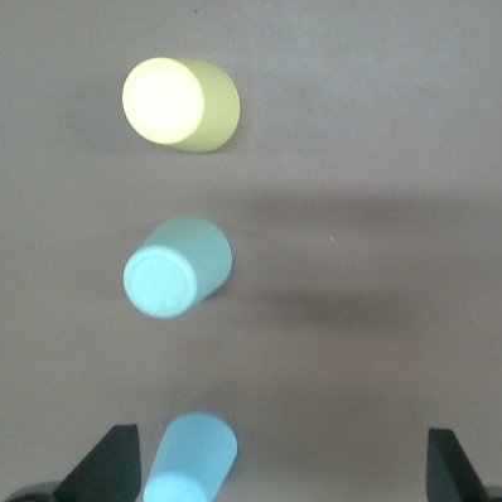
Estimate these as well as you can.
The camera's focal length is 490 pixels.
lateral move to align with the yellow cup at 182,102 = 8.1 centimeters to the left
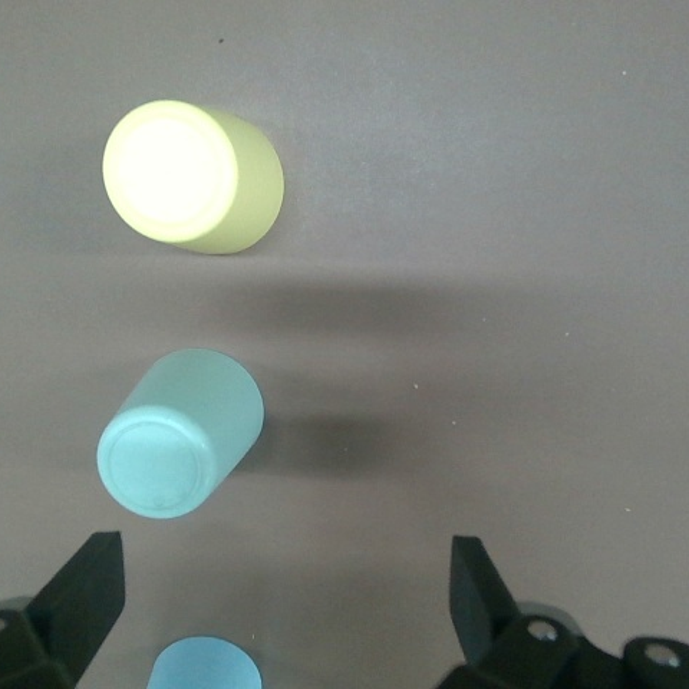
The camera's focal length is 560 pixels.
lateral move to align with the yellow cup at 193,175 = 4.4 centimeters to the left
